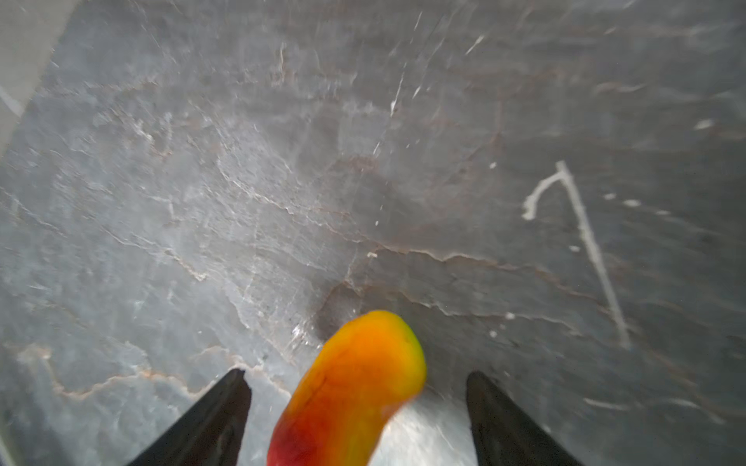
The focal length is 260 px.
the long fruit @ (348, 404) distance (gripper tips) ... 0.6 inches.
